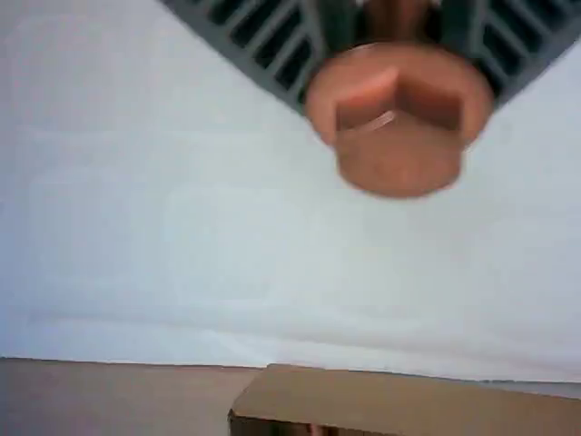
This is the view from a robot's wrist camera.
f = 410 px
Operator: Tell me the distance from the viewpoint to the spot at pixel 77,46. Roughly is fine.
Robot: 311 mm
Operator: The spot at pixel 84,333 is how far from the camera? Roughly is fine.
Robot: 284 mm
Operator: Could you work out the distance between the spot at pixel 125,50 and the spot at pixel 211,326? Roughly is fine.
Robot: 215 mm
